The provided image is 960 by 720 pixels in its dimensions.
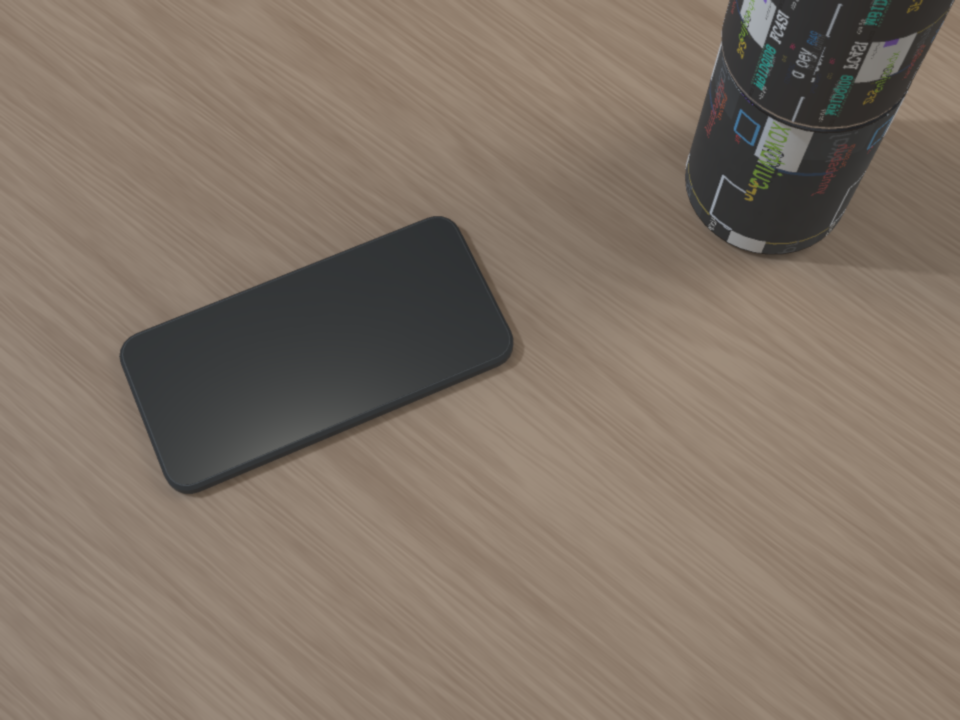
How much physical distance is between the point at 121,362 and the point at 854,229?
0.328 metres

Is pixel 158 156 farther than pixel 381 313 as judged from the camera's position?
Yes

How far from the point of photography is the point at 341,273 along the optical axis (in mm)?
601

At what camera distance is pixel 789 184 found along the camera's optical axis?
0.554m

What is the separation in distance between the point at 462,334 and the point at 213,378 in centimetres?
10.7

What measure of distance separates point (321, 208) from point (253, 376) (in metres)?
0.089

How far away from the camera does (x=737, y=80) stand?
0.513 meters

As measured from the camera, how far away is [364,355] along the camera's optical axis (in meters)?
0.586

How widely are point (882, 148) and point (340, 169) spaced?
25.0 centimetres

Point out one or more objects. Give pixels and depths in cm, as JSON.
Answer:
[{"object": "phone", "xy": [313, 353], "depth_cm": 58.6}]

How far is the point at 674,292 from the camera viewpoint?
23.93 inches

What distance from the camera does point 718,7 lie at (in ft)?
2.185

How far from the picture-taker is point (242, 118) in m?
0.640

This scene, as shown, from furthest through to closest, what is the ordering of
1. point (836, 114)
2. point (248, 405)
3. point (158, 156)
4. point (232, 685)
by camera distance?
point (158, 156) → point (248, 405) → point (232, 685) → point (836, 114)

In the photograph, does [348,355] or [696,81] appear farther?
[696,81]

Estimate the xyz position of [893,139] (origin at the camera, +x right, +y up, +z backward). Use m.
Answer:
(0.192, 0.102, -0.639)

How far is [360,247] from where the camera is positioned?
0.606 m

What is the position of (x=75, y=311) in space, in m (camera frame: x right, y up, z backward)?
(-0.177, 0.021, -0.602)
